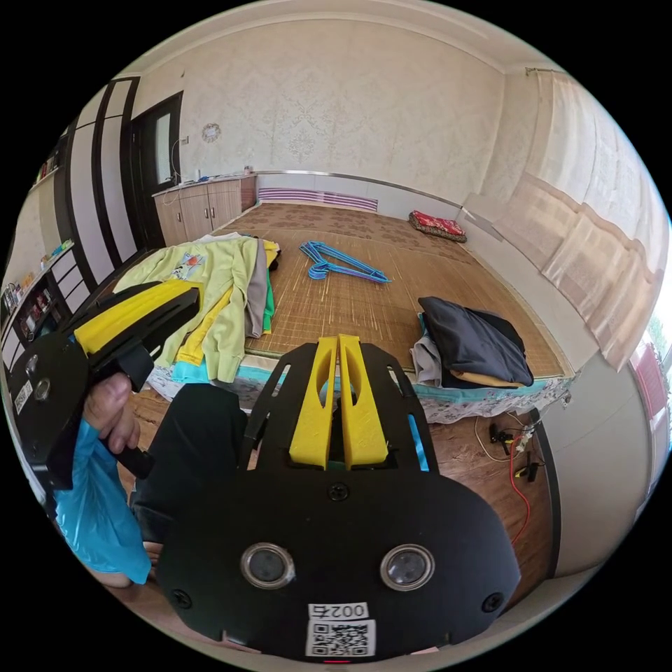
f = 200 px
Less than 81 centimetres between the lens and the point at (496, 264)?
No.
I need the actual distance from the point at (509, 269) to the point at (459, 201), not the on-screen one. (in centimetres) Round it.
128
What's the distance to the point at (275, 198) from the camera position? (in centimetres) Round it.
195
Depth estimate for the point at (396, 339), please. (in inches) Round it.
26
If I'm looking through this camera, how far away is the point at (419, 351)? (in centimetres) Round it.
58
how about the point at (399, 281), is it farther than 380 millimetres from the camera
Yes.
